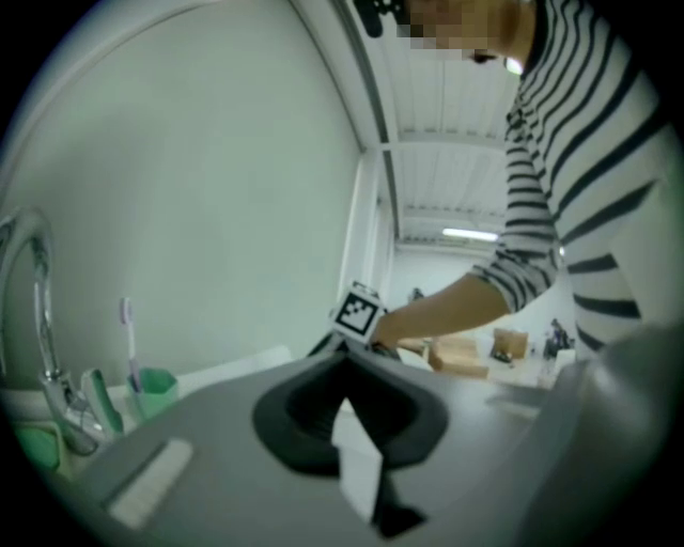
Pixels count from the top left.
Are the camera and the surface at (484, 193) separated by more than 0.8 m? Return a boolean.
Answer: true
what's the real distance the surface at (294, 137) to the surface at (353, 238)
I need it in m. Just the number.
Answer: 0.9
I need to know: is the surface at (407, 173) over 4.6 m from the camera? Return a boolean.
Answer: false
